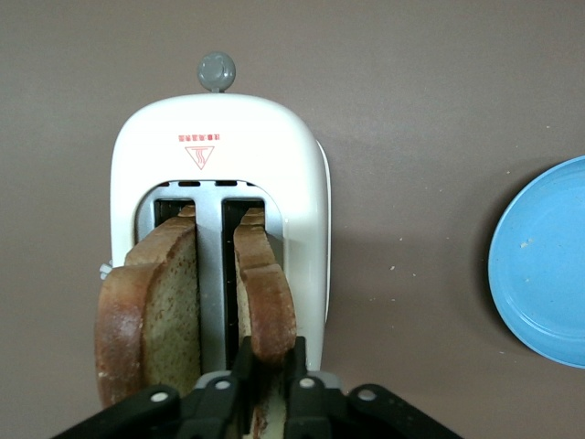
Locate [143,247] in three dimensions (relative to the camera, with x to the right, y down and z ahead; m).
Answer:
(-0.075, 0.012, 0.173)

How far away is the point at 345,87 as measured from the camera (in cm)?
34.1

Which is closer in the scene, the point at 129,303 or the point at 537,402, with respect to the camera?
the point at 129,303

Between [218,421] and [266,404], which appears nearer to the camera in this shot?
[218,421]

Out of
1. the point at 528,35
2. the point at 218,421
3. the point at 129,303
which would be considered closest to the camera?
the point at 218,421

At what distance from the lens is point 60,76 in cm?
36.8

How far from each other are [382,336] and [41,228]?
15.36 inches

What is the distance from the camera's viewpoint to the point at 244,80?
350 millimetres

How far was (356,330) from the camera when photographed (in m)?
0.369

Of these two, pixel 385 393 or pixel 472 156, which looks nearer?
pixel 385 393

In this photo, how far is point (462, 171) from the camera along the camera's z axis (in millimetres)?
340

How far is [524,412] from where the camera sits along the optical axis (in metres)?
0.361

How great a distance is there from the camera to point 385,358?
1.211ft

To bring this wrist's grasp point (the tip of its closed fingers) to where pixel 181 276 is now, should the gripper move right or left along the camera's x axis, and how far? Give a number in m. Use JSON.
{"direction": "left", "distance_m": 0.050}

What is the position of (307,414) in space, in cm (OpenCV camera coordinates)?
(0.3, 5.2, 9.6)

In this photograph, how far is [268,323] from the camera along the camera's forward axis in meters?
0.144

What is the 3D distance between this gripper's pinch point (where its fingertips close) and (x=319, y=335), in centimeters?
6.0

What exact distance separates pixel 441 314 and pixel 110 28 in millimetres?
444

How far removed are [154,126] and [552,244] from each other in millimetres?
358

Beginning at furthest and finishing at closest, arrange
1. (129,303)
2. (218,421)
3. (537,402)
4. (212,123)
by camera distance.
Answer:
(537,402), (212,123), (129,303), (218,421)

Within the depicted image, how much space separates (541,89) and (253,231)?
30.8 centimetres

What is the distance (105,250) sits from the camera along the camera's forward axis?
387 millimetres

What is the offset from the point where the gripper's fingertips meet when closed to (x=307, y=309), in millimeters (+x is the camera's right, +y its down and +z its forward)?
(17, -12, 43)

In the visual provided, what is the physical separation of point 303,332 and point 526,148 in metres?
0.281

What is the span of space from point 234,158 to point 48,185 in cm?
30.1

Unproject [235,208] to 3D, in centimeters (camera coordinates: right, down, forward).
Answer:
(-3.7, -0.9, 21.8)

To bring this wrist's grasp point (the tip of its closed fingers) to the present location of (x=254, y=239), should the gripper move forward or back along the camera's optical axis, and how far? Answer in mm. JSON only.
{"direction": "forward", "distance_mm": 27}
